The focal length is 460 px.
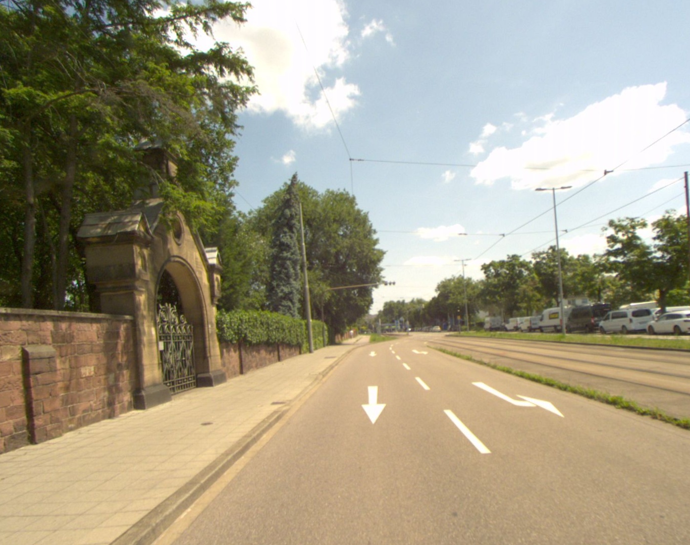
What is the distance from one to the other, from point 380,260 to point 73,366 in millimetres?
41656

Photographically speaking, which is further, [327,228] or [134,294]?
[327,228]

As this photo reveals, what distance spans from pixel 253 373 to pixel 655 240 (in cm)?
3563

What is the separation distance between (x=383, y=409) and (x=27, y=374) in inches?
230

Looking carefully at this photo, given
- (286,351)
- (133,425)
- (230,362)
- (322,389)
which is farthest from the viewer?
(286,351)

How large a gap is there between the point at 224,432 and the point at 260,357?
41.1 feet

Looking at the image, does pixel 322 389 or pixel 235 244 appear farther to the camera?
pixel 235 244

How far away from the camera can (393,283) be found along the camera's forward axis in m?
43.5

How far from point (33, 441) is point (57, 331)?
178 cm

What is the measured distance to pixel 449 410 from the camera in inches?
335

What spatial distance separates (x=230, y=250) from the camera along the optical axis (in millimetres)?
15810

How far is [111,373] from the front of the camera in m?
8.72

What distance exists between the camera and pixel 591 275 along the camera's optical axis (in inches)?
1708

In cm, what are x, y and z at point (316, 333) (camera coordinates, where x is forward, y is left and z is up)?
(3685, 226, -502)

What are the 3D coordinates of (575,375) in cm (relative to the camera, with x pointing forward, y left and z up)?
(1222, -646, -288)

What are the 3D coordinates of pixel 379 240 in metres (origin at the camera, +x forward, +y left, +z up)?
(54.59, -4.13, 3.49)

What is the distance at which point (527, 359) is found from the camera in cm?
1842

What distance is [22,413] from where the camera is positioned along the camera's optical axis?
6.46 metres

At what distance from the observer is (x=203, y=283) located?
13811 mm

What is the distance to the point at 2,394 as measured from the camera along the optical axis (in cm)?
627

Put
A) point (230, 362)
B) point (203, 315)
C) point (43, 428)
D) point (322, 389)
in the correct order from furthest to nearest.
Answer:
point (230, 362)
point (203, 315)
point (322, 389)
point (43, 428)

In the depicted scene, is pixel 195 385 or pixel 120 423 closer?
pixel 120 423

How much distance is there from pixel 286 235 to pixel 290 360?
1556cm
